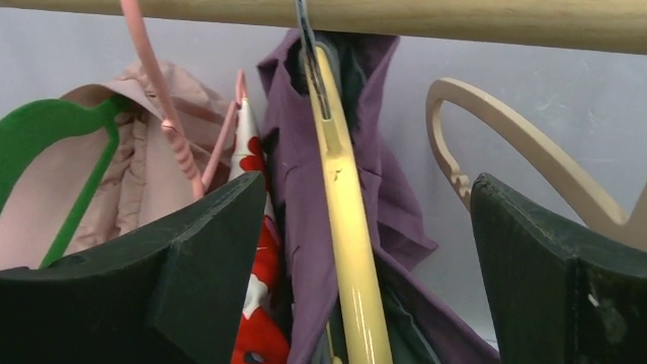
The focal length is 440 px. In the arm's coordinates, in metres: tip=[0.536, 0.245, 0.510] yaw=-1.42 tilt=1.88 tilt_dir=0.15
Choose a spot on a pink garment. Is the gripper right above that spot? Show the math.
Pink garment: at (28, 225)
Spot straight below the gripper: (364, 182)
Gap right in the image ≈ -0.171 m
Gap up in the image ≈ 0.042 m (measured in the arm's xy plane; from this camera angle, the point appears below the landing spot)
Image right, in the arm's axes = (cos(yaw), sin(yaw)) = (cos(-1.42), sin(-1.42)) = (0.150, -0.989)
Image up, in the arm's axes = (-sin(yaw), cos(yaw)) = (0.989, 0.150)
Move = gap right × image right + gap up × image up = -0.171 × (0.150, -0.989) + 0.042 × (0.989, 0.150) = (0.016, 0.175) m
Target = tip + move = (0.536, 0.245) + (0.016, 0.175) = (0.552, 0.420) m
Distance to move = √(0.016² + 0.175²) = 0.176 m
Lined up (within 0.02 m)? 0.176 ≥ 0.02, so no
